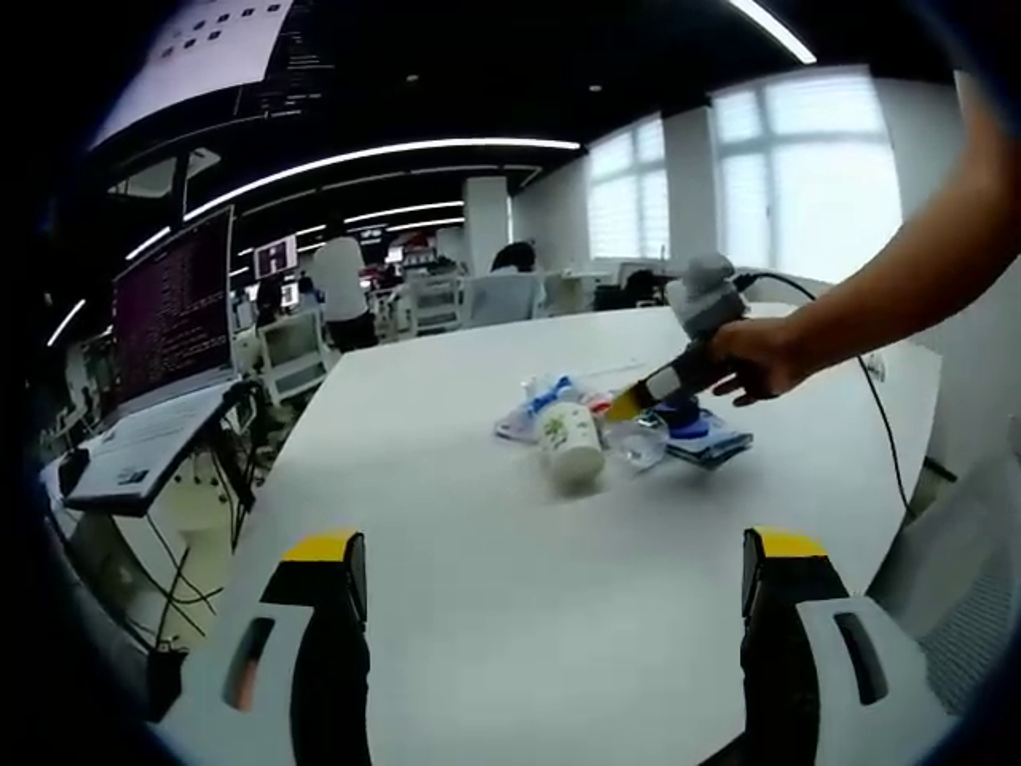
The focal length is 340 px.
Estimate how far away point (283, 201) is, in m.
3.46
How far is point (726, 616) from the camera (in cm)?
18.2
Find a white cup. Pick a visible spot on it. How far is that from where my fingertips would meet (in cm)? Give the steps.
Where the fingertips would meet: pixel (537, 523), depth ≈ 12.4 cm
White cup: pixel (568, 438), depth ≈ 33.8 cm
Forward = object depth - fingertip depth = 33.8 - 12.4 = 21.4 cm
Right of the fingertips ≈ 2.7 cm
Down from the fingertips ≈ -0.5 cm
Distance = sqrt(forward^2 + right^2 + down^2) = sqrt(21.4^2 + 2.7^2 + (-0.5)^2) = 21.6 cm
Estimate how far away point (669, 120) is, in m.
2.47
